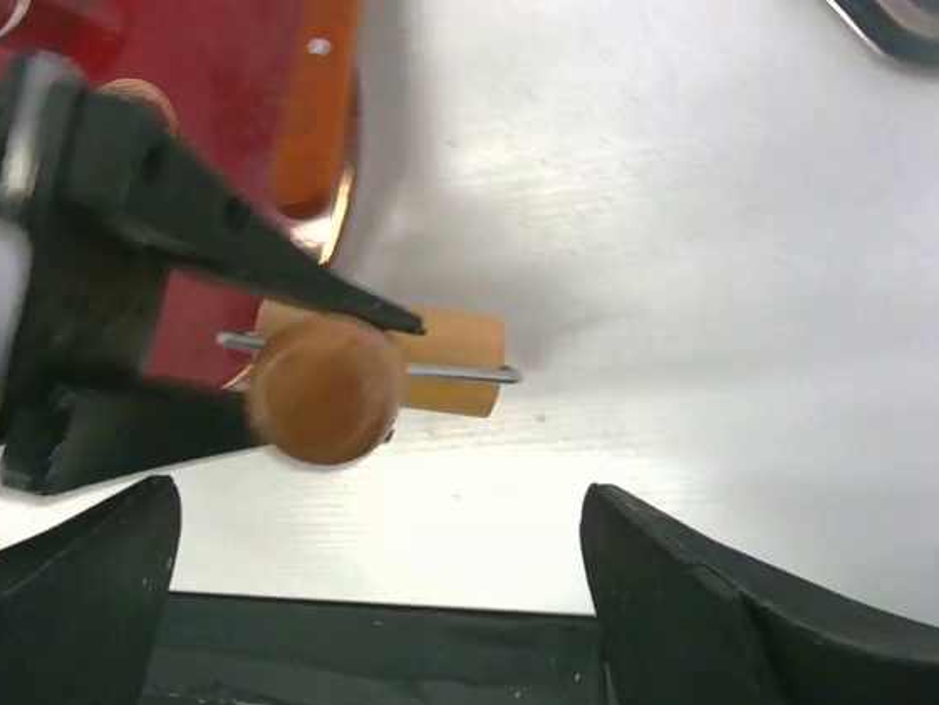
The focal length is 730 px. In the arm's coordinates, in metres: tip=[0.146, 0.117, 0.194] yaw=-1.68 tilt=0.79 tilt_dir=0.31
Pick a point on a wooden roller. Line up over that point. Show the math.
Wooden roller: at (463, 339)
Where the gripper would land: (547, 376)
Offset right in the image ≈ -0.012 m
Offset up in the image ≈ 0.023 m
Image right, in the arm's axes = (cos(yaw), sin(yaw)) = (cos(-1.68), sin(-1.68)) = (-0.109, -0.994)
Image up, in the arm's axes = (-sin(yaw), cos(yaw)) = (0.994, -0.109)
Move = offset right · image right + offset up · image up = -0.012 · (-0.109, -0.994) + 0.023 · (0.994, -0.109) = (0.024, 0.009) m
New position = tip + move = (0.146, 0.117) + (0.024, 0.009) = (0.170, 0.126) m
Distance to move = √(0.024² + 0.009²) = 0.026 m
Lined up before the move (within 0.02 m)? 0.026 ≥ 0.02, so no
